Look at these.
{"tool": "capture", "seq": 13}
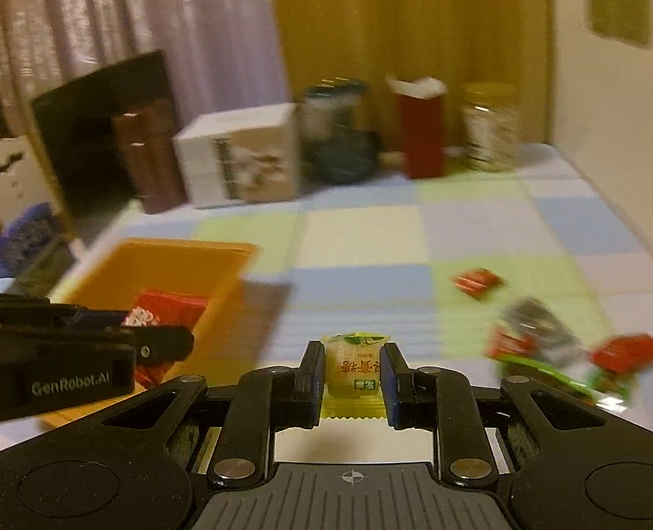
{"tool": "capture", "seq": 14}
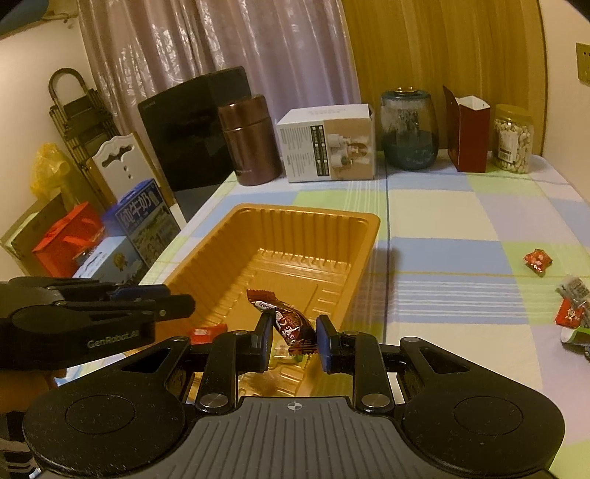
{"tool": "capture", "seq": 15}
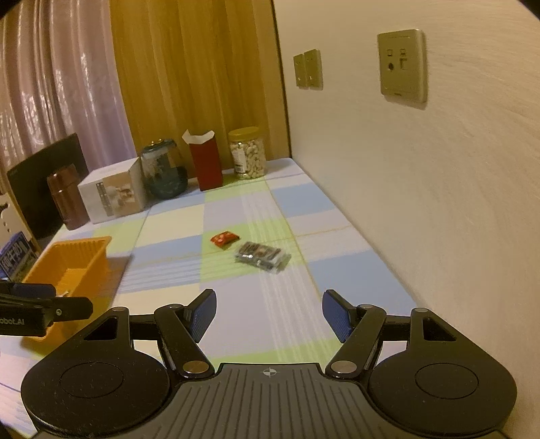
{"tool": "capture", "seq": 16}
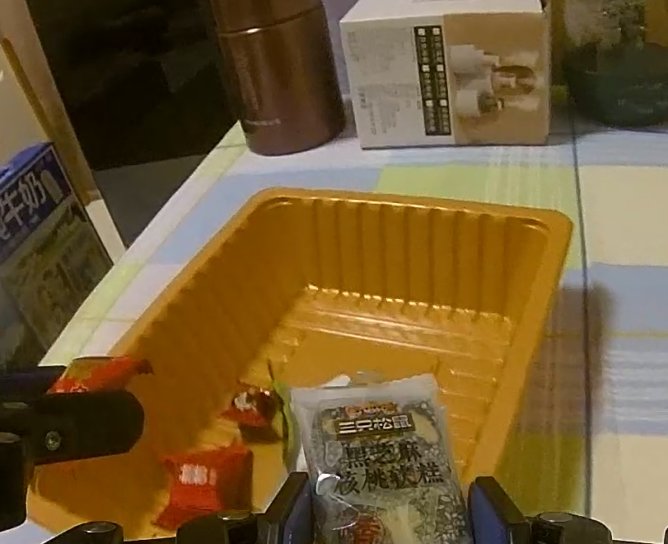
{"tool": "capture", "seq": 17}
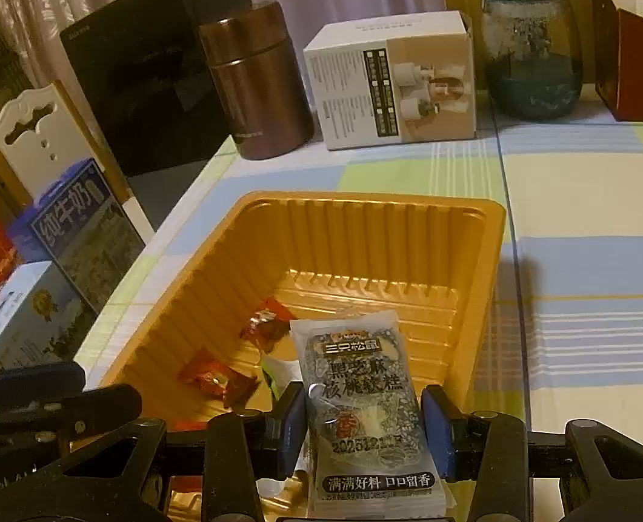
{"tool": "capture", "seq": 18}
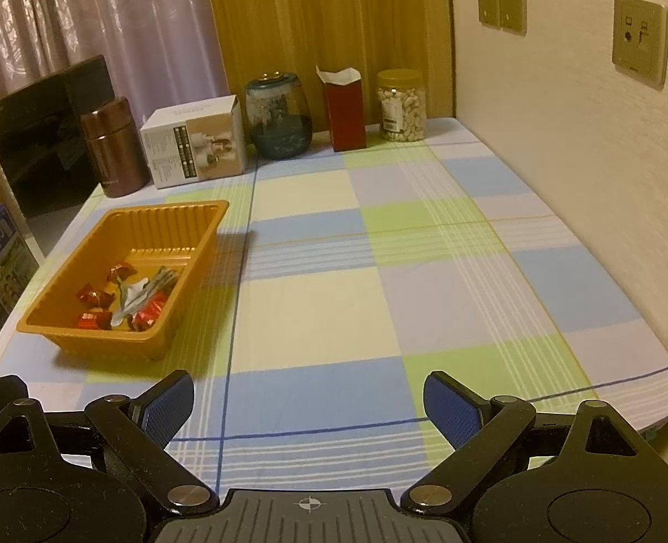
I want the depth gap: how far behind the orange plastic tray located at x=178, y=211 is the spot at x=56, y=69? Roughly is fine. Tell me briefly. Around 76 cm, I think.
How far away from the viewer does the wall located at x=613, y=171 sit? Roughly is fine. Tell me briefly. 41 cm.
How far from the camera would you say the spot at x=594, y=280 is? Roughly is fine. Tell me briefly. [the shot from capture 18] 44 cm or so.
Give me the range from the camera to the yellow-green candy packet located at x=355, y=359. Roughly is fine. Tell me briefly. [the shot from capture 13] The camera is 13 cm from the yellow-green candy packet located at x=355, y=359.
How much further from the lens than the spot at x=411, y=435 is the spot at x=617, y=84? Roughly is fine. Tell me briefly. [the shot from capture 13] Looks like 12 cm.
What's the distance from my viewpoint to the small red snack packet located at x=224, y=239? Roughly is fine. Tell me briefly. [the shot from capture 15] Its depth is about 47 cm.
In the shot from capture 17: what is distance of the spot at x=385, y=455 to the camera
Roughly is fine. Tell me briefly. The camera is 12 cm from the spot at x=385, y=455.
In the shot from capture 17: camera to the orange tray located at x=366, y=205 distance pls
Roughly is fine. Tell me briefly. 33 cm, roughly.
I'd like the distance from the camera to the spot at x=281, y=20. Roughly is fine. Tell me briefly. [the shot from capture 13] Around 62 cm.
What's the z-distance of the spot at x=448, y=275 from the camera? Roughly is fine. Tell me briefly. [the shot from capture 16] Around 38 cm.
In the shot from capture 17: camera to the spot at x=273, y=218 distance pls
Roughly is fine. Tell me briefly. I'd estimate 37 cm.
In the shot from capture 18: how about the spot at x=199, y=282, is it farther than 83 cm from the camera No.
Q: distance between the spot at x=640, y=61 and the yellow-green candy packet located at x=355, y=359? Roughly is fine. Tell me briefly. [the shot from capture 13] 52 cm
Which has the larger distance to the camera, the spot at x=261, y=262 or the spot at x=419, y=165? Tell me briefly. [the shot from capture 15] Looks like the spot at x=261, y=262.
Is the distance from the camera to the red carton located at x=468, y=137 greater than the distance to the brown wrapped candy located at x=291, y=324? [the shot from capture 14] Yes.
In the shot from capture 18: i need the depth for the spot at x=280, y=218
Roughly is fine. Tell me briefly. It's about 63 cm away.
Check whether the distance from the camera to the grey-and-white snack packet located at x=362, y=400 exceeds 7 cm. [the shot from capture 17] Yes.
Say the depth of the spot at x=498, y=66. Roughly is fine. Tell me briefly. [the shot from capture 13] About 63 cm.
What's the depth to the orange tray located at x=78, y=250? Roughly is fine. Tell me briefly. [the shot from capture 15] Roughly 45 cm from the viewpoint.
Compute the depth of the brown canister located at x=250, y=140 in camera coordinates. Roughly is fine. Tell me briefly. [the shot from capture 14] That's 55 cm.
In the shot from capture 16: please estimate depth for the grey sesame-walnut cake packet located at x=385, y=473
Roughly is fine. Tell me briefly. I'd say 13 cm.
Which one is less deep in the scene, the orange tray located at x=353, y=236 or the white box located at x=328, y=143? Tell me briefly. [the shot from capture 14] The orange tray, I think.
